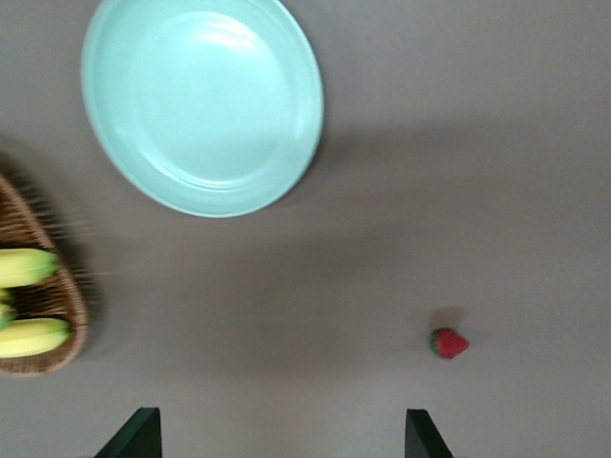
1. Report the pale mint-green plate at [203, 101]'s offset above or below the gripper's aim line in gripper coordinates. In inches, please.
7.2 up
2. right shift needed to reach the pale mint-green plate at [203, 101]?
Nope
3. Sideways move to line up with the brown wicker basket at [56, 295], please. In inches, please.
10.7 left
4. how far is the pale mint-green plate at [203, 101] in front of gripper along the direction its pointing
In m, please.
0.209
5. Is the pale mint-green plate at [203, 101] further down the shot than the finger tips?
Nope
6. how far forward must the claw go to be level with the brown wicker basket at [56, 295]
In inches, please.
11.4
